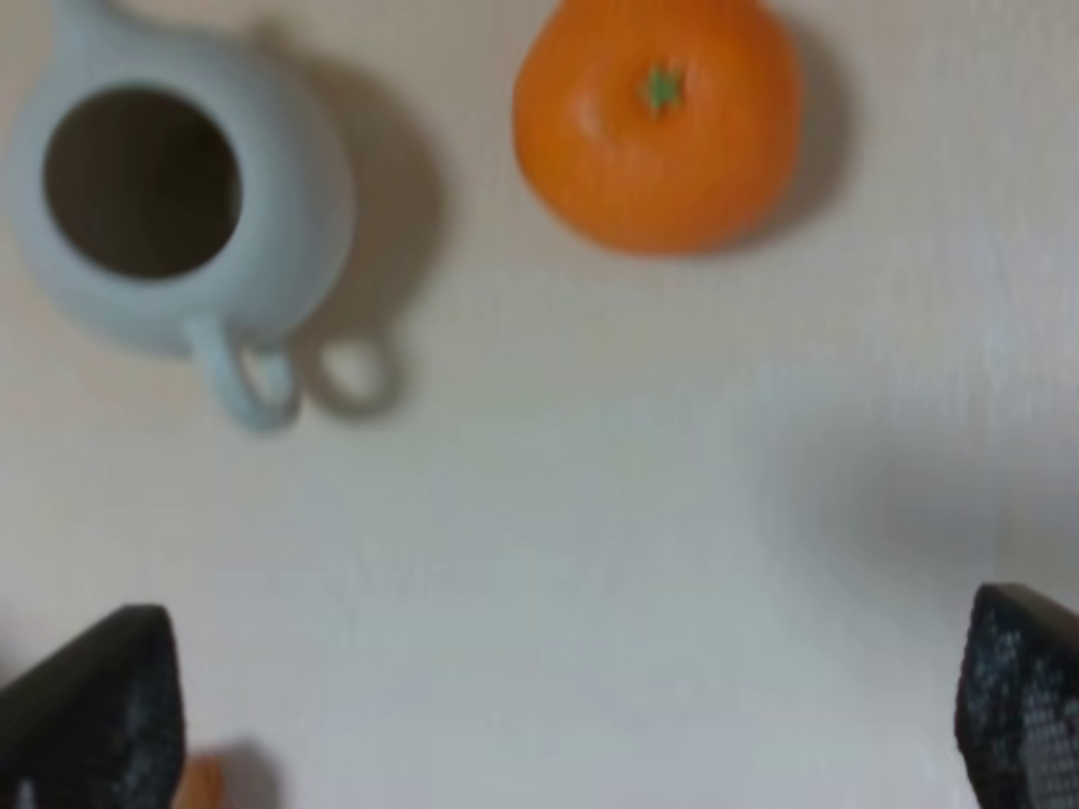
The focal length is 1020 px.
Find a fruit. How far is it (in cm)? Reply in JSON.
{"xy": [658, 108], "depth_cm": 24.1}
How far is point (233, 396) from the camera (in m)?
0.256
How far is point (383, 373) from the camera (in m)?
0.308
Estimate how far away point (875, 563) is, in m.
0.313
